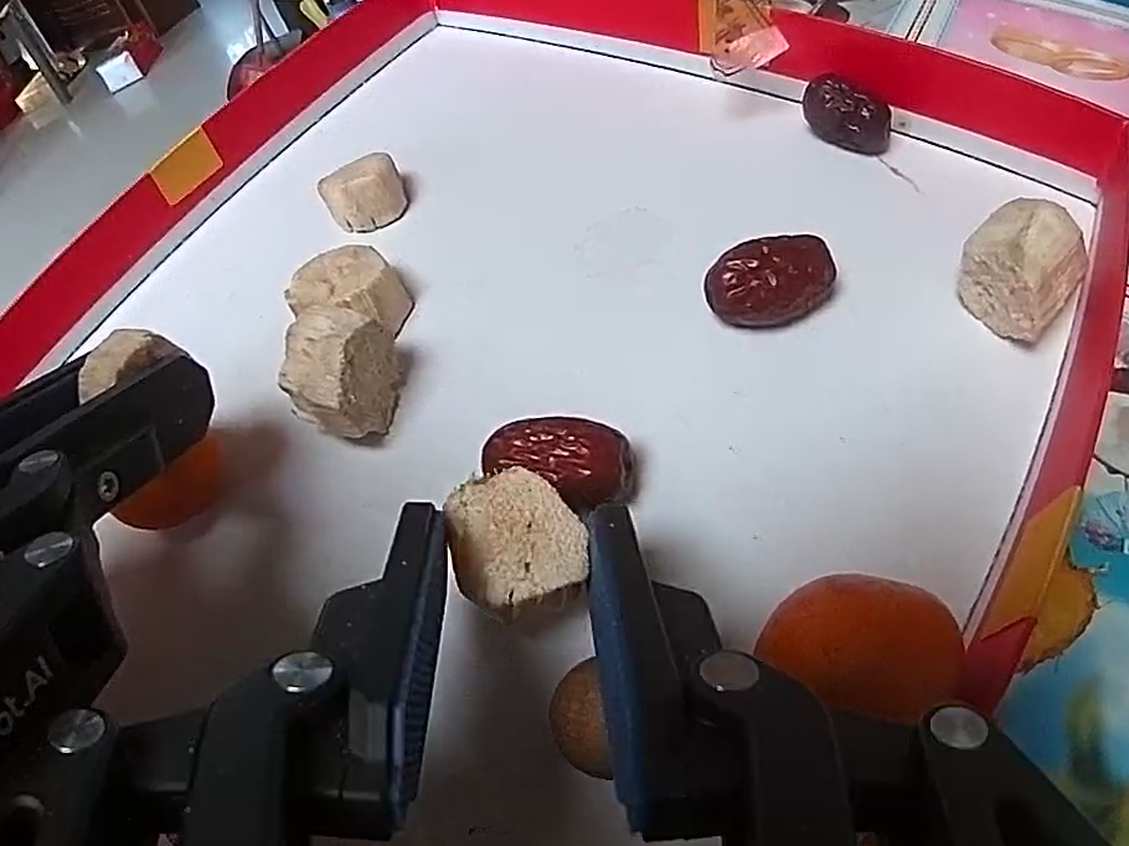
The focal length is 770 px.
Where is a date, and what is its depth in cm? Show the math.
Location: (562, 454)
Endpoints: (495, 429), (635, 487)
Size in the image = √((635 − 495)² + (487 − 429)²) = 152 px
Physical size ≈ 2.9 cm
Distance from the camera = focal length × physical size ÷ size in the image = 770 × 2.9 ÷ 152 = 14.7 cm
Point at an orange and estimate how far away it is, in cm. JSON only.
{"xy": [860, 638], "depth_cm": 9.3}
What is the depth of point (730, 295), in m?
0.158
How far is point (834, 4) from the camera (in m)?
0.258
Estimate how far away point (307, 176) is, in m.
0.249
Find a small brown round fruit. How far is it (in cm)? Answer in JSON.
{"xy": [577, 718], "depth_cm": 10.5}
